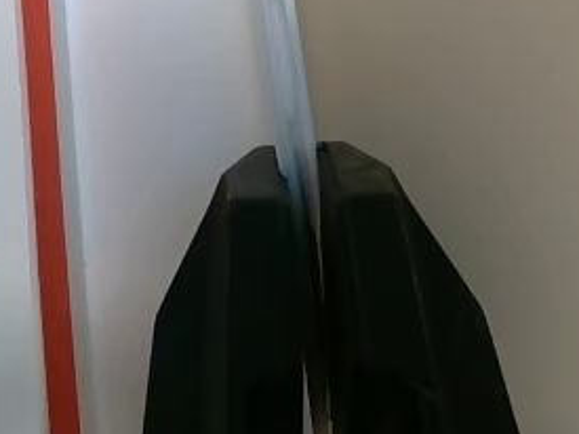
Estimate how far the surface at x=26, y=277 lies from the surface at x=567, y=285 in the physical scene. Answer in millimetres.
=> 87
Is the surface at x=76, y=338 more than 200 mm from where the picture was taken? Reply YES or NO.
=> NO
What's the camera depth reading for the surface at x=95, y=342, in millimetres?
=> 129
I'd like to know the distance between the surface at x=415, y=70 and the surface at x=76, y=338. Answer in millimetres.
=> 75
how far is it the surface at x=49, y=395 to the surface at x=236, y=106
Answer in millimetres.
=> 52
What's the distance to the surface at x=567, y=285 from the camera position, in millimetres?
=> 139
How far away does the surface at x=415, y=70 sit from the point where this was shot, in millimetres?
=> 151
